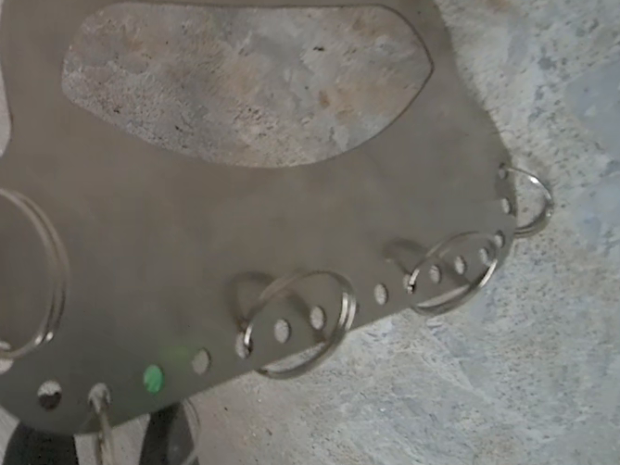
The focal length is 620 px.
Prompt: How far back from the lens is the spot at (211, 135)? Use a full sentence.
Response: Along the camera's viewing axis, the spot at (211, 135) is 236 mm out.

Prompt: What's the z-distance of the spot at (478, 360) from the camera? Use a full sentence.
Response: From the lens, the spot at (478, 360) is about 233 mm away.

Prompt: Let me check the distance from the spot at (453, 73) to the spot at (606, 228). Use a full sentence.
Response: Taking depth into account, the spot at (453, 73) and the spot at (606, 228) are 52 mm apart.

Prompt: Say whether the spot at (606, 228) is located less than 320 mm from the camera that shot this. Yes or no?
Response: yes

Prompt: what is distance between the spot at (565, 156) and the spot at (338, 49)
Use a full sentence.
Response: The Euclidean distance from the spot at (565, 156) to the spot at (338, 49) measures 63 mm.

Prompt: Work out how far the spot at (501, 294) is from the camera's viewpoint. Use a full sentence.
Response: The scene depth at the spot at (501, 294) is 215 mm.

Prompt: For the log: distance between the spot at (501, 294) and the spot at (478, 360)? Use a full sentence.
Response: From the spot at (501, 294) to the spot at (478, 360) it is 29 mm.

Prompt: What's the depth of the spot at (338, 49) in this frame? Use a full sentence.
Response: Measured from the camera, the spot at (338, 49) is 194 mm away.

